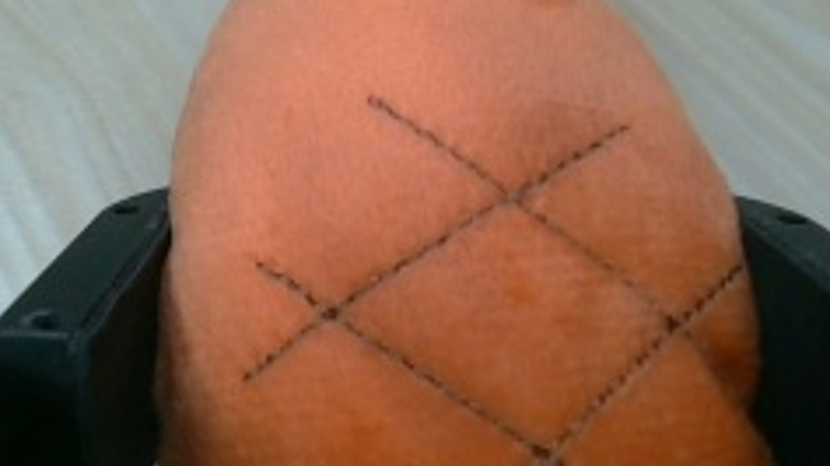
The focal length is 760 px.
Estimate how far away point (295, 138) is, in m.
0.077
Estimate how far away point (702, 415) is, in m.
0.072
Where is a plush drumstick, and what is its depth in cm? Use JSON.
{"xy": [460, 352], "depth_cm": 6.9}
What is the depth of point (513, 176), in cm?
7.4
